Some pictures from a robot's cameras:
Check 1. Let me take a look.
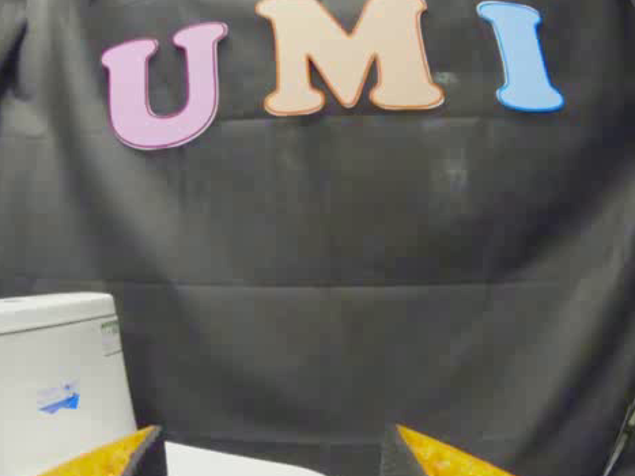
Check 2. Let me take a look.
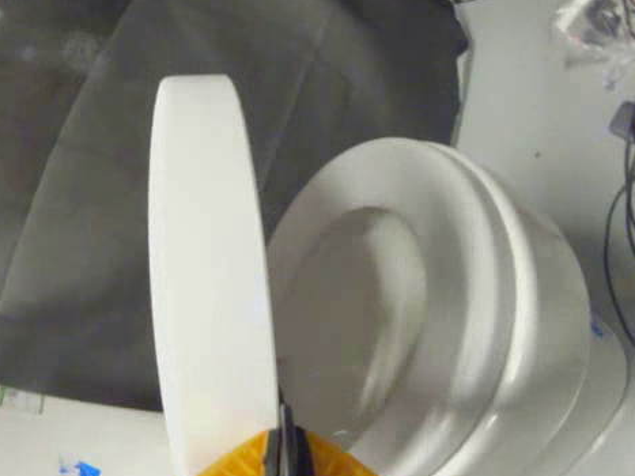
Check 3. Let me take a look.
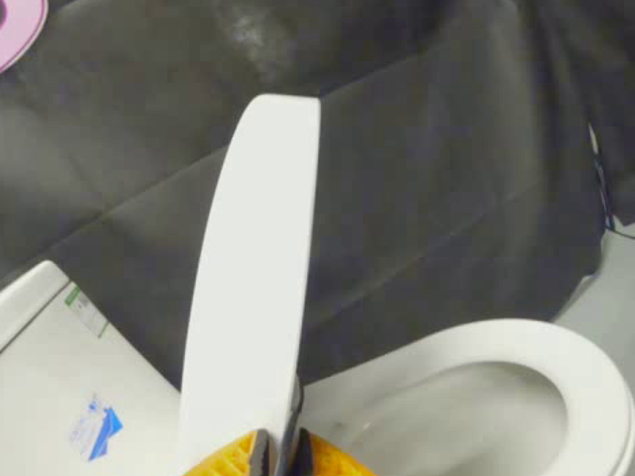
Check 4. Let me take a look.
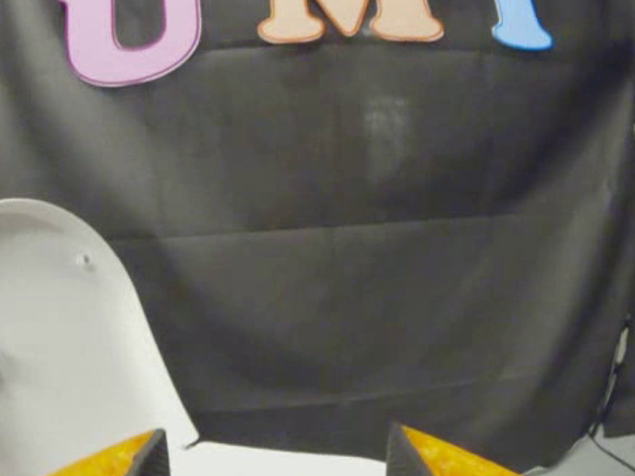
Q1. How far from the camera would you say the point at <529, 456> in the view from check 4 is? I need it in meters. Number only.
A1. 0.825

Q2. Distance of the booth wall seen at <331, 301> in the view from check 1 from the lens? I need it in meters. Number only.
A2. 0.835

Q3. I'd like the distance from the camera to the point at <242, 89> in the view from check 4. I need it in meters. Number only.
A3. 0.719

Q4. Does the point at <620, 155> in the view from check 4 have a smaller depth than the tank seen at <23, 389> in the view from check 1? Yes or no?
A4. no

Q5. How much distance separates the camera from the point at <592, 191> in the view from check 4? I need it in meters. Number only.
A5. 0.848

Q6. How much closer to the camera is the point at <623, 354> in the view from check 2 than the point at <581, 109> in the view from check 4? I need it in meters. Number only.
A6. 0.386

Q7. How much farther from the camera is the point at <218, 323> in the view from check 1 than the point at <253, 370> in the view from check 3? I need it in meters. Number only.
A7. 0.714

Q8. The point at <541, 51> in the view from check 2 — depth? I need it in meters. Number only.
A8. 0.695

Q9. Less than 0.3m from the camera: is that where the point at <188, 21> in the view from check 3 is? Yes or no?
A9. no

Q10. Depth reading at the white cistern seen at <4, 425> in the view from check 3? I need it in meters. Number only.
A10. 0.246

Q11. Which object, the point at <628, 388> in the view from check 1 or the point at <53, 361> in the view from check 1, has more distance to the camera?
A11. point at <628, 388> in the view from check 1

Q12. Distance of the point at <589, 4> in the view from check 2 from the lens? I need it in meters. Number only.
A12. 0.486

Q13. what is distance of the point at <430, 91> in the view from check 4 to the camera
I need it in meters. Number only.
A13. 0.753

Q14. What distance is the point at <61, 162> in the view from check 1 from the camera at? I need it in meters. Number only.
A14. 0.886

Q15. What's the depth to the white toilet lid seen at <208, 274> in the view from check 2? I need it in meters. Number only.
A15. 0.139

